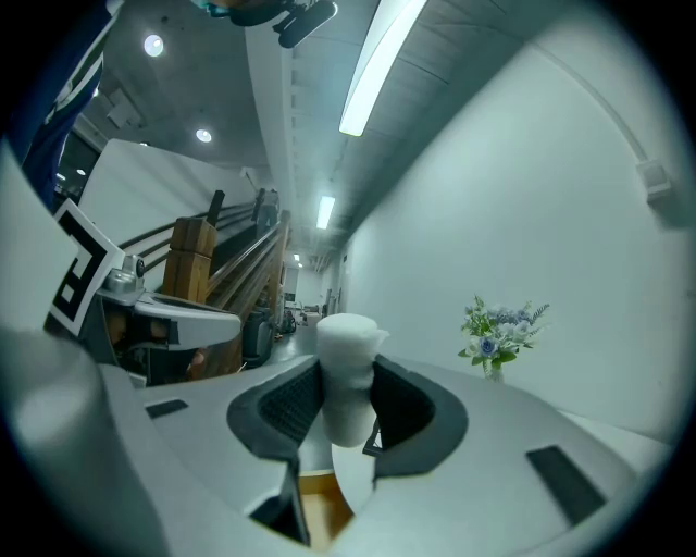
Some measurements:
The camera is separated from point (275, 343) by 8 ft.
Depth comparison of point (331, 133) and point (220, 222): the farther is point (220, 222).
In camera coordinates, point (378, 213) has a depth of 6 ft.
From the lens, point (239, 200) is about 10 ft away.
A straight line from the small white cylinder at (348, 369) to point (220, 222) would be 12 ft long.
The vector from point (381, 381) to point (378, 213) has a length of 6 ft.
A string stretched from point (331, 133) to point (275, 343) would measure 10 ft.
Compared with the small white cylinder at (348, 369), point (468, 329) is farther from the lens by 1 ft.
